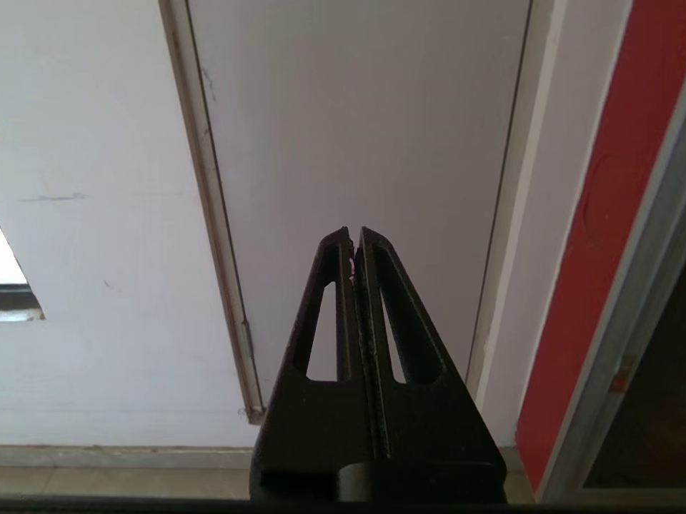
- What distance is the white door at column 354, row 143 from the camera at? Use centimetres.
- From the lens, the white door at column 354, row 143 is about 80.8 cm away.
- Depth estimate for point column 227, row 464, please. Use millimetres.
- From where the picture was taken, point column 227, row 464 is about 1263 mm away.
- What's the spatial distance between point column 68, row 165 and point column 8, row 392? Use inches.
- Point column 68, row 165 and point column 8, row 392 sit about 29.3 in from each other.
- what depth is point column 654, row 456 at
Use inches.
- From where the picture was taken, point column 654, row 456 is about 36.4 in away.
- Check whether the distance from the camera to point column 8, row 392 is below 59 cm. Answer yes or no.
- no
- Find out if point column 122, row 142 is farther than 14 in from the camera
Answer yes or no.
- yes
